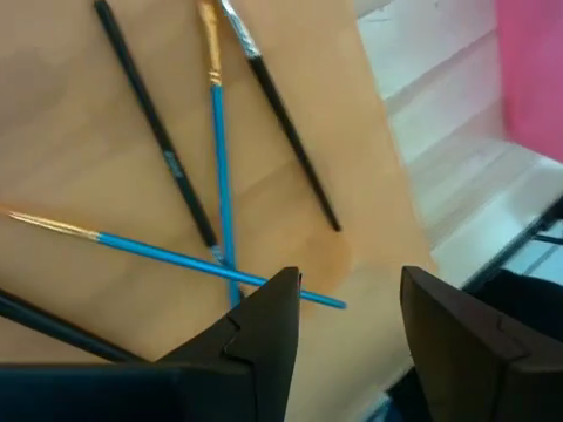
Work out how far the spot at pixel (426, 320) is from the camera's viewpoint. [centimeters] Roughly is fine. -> 9 cm
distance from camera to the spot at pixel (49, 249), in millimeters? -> 156 mm
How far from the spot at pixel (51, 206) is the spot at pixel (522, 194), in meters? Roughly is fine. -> 0.32 m
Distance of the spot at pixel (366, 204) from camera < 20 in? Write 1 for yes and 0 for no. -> 1
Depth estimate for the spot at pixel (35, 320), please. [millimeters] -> 158 mm
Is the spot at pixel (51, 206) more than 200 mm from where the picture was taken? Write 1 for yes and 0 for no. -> 0
